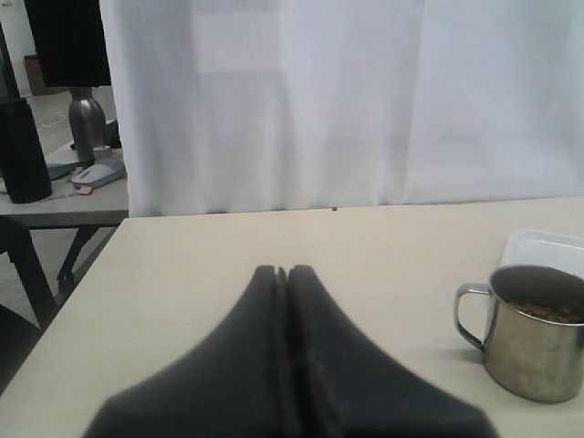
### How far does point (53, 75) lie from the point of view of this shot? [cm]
approximately 77.0 centimeters

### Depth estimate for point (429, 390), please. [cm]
approximately 6.4 centimeters

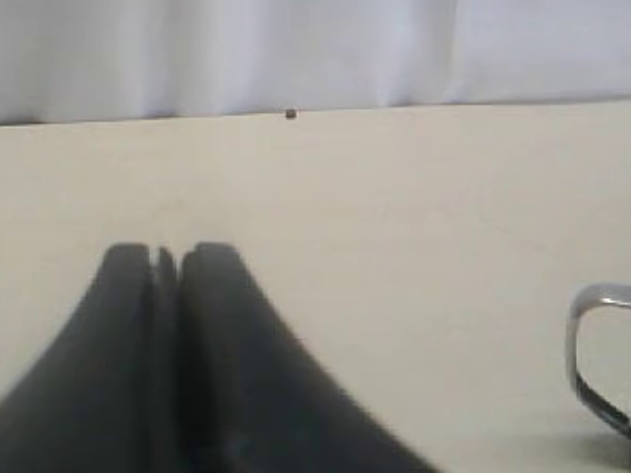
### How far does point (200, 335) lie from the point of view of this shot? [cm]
approximately 9.6 centimeters

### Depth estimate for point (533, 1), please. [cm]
approximately 66.6 centimeters

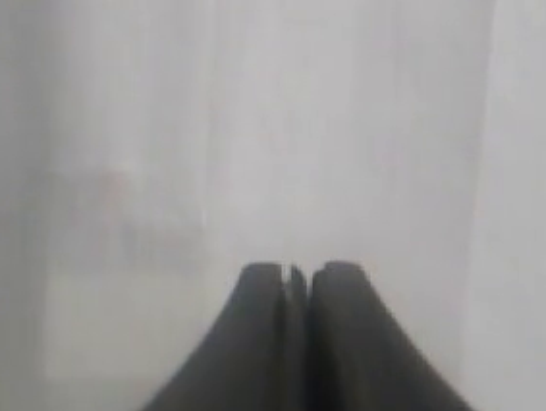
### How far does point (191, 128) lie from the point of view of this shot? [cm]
approximately 65.8 centimeters

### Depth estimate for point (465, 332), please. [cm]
approximately 68.8 centimeters

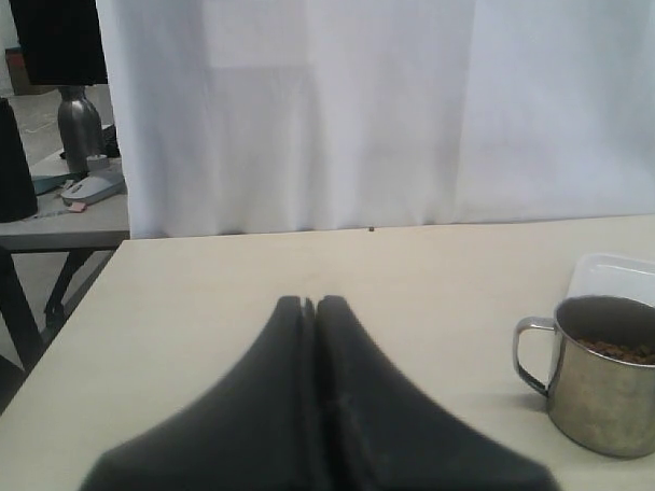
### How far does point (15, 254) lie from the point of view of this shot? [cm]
approximately 81.1 centimeters

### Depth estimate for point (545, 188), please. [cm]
approximately 67.3 centimeters

